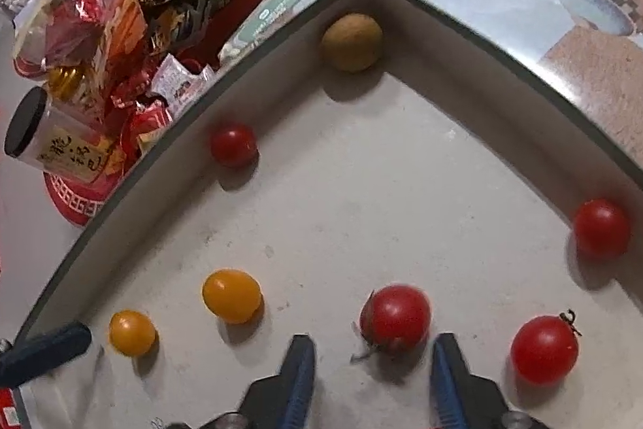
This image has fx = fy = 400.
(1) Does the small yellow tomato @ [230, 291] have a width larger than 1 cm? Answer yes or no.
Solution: Yes
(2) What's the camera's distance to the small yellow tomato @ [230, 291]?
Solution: 139 mm
